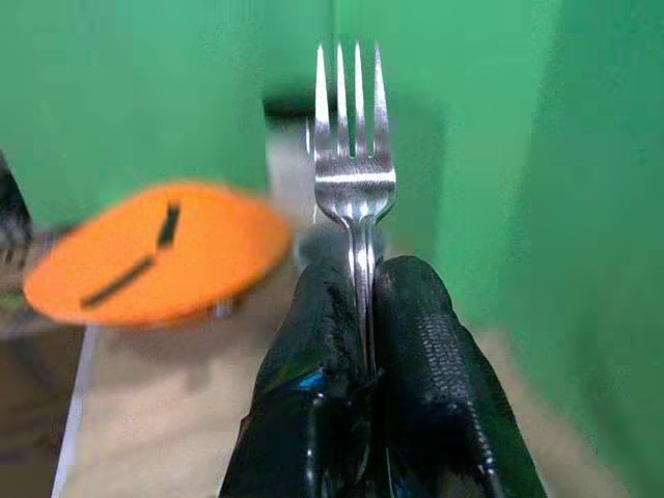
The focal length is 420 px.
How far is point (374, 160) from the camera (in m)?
0.118
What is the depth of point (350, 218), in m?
0.110
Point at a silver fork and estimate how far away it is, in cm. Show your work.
Pixel: (356, 186)
Edges: (321, 209), (389, 207)
Apparent size = √((389 - 321)² + (209 - 207)²) = 68 px
Real size ≈ 1.8 cm
Distance = focal length × real size / apparent size = 420 × 1.8 / 68 = 11.1 cm
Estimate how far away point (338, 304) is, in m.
0.074
